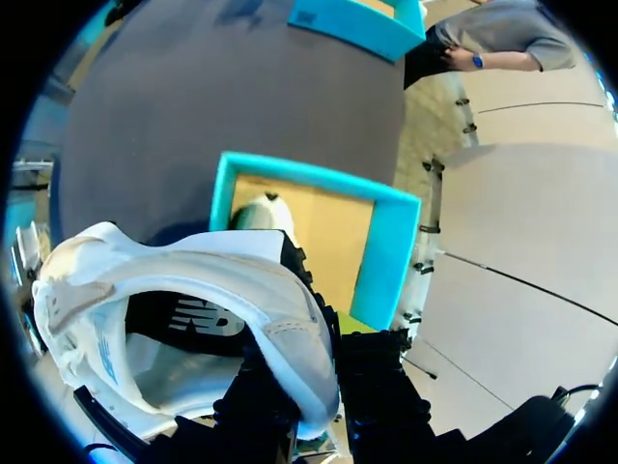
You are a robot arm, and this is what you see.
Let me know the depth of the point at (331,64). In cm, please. 34 centimeters
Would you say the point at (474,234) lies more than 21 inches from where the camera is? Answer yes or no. yes
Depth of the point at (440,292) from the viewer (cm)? 140 centimeters
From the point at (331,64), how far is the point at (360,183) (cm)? 33 centimeters
